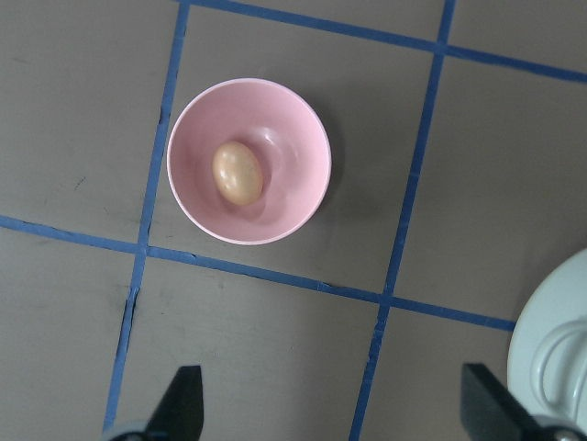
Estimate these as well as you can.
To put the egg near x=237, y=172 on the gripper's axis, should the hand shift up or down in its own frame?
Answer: In the gripper frame, the vertical direction toward the egg near x=237, y=172 is up.
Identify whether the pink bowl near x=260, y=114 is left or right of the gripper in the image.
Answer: In this image, the pink bowl near x=260, y=114 sits on the gripper's left.
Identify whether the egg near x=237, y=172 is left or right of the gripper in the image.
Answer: In this image, the egg near x=237, y=172 sits on the gripper's left.
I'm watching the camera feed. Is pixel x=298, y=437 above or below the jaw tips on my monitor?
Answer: In the image, pixel x=298, y=437 is below the jaw tips.
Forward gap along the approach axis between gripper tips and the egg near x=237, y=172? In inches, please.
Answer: The remaining forward travel before the fingers are even with the egg near x=237, y=172 is 8.5 in.
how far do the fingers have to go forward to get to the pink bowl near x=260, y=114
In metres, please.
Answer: The axial distance from the jaws to the pink bowl near x=260, y=114 is 0.235 m.
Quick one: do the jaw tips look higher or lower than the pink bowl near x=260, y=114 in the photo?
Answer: The jaw tips are lower in the photo.
